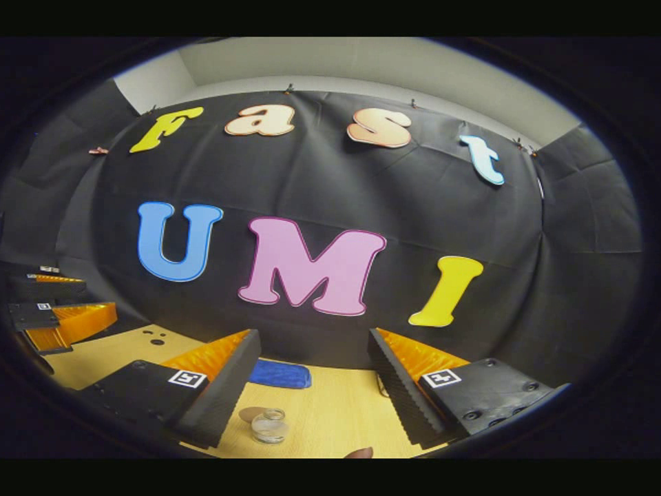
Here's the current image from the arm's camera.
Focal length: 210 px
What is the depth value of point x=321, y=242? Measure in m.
approximately 0.549m
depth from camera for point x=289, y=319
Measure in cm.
approximately 58.3cm
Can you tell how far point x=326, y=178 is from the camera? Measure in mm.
approximately 524mm
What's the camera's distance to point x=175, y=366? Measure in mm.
approximately 64mm
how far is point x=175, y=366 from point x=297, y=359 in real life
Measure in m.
approximately 0.680m
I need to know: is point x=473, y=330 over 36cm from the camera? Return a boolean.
true
